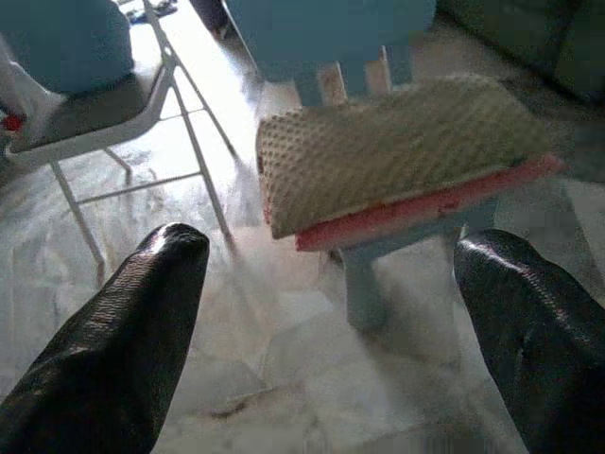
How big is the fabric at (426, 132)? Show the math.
True size: about 41.1 cm
Edges: (261, 182), (520, 104)
Size in pixels = sqrt((520 - 261)^2 + (182 - 104)^2) = 270 px
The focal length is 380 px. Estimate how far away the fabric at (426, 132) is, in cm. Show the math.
Depth = focal length * true size / size in pixels = 380 * 41.1 / 270 = 57.8 cm
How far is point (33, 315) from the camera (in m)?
1.051
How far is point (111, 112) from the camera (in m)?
0.852
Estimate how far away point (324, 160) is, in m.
0.582
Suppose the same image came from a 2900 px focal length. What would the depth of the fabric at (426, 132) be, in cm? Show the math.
Depth = focal length * true size / size in pixels = 2900 * 41.1 / 270 = 441.4 cm
